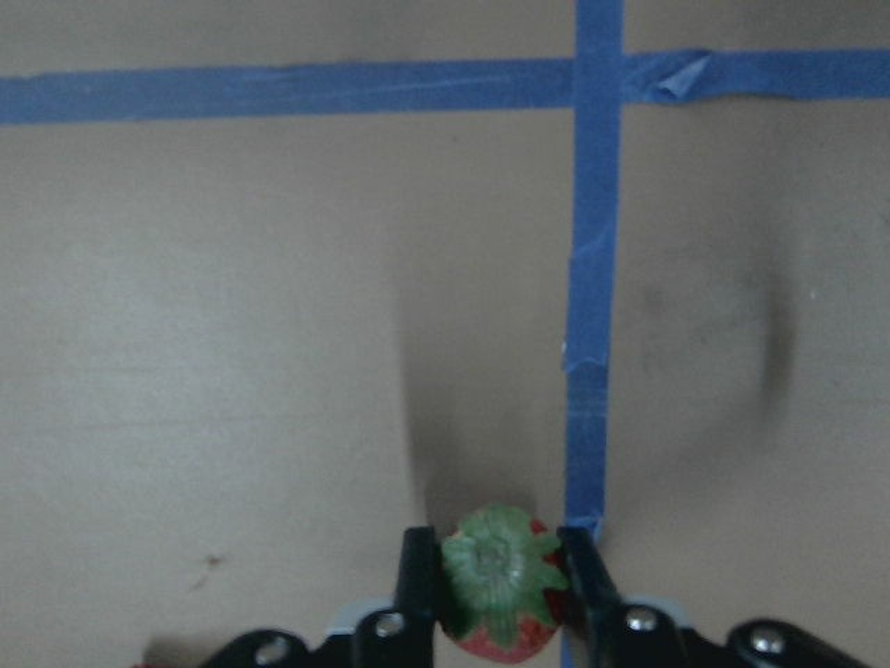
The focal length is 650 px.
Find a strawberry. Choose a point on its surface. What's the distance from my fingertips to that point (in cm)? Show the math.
Where the fingertips would meet: at (496, 568), depth ≈ 16.0 cm
Strawberry: at (505, 578), depth ≈ 13.9 cm
Forward = object depth - fingertip depth = 13.9 - 16.0 = -2.1 cm
Right of the fingertips ≈ 0.0 cm
Down from the fingertips ≈ -0.6 cm
Distance = √(forward² + right² + down²) = √((-2.1)² + 0.0² + (-0.6)²) = 2.2 cm
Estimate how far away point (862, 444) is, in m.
0.16
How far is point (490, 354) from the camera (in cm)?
15.0
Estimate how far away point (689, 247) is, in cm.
14.6
